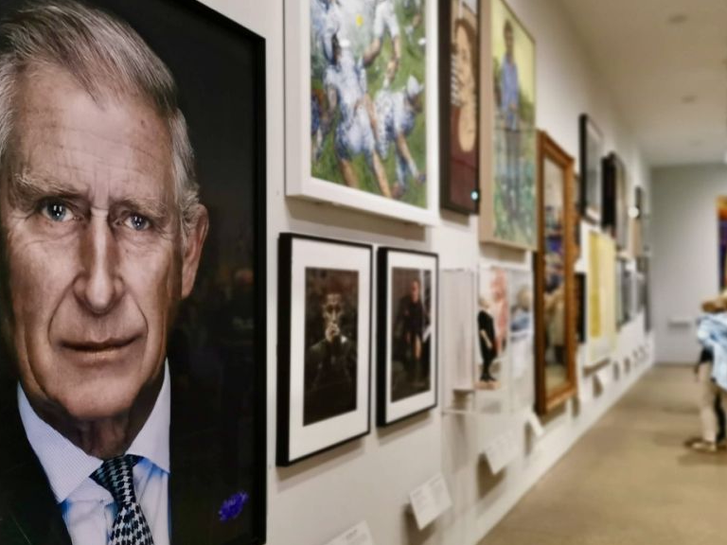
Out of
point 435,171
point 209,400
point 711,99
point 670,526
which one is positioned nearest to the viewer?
point 209,400

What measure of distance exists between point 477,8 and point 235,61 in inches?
115

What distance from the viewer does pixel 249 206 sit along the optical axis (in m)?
2.36

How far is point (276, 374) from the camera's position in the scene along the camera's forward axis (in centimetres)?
255

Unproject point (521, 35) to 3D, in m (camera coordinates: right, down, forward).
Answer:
(1.34, -2.01, 5.72)

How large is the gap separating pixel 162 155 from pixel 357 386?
1.47 meters

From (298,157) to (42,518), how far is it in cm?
148

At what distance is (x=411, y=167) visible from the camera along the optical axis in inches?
140

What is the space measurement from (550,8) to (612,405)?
6441 millimetres

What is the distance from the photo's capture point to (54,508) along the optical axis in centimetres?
167

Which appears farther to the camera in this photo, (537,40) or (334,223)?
(537,40)

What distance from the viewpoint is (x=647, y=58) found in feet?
31.9

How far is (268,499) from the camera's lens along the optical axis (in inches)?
98.2

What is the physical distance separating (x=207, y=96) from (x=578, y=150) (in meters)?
6.99

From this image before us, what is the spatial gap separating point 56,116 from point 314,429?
5.01 feet

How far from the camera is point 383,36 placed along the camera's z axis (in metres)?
3.32

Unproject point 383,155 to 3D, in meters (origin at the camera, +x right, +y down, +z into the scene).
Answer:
(0.10, -0.56, 3.28)

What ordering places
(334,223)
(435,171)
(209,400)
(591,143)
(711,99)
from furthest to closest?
1. (711,99)
2. (591,143)
3. (435,171)
4. (334,223)
5. (209,400)

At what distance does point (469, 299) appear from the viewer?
14.2ft

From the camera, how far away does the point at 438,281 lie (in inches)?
156

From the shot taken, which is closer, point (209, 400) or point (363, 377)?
point (209, 400)

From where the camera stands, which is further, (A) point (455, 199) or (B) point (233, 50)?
(A) point (455, 199)

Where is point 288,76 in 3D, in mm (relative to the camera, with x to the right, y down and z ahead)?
(-284, -746, 2606)
